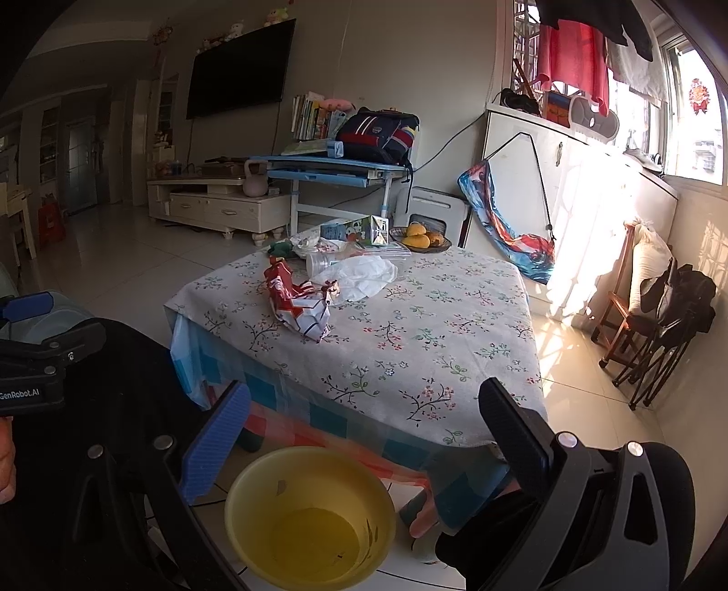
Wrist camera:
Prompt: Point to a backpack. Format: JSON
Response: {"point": [377, 137]}

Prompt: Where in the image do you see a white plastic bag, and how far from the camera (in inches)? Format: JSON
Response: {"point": [360, 275], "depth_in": 16}

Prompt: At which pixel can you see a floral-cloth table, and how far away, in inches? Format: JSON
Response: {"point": [410, 346], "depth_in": 12}

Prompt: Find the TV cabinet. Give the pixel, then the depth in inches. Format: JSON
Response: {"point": [214, 205], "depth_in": 65}

